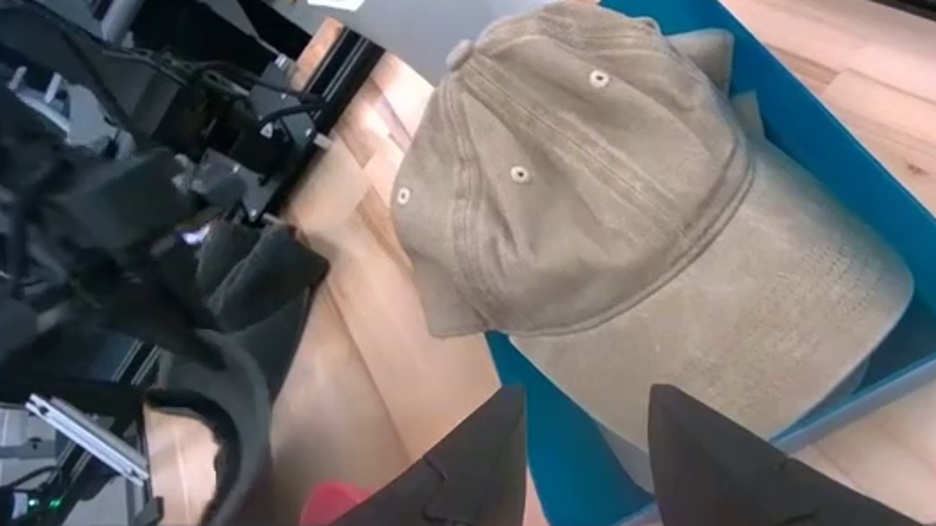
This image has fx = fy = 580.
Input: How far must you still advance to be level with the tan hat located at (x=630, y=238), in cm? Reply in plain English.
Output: The gripper's remaining advance to be level with the tan hat located at (x=630, y=238) is 13.2 centimeters.
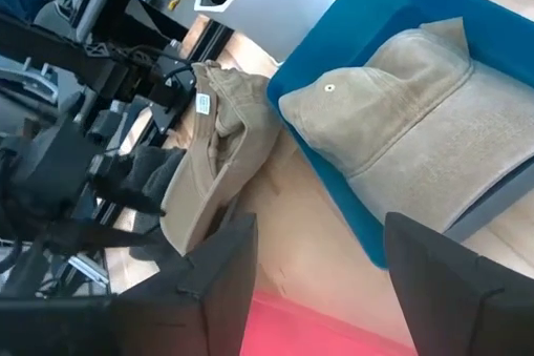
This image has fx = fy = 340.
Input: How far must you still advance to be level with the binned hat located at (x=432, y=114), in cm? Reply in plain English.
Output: The gripper's remaining advance to be level with the binned hat located at (x=432, y=114) is 13.6 centimeters.
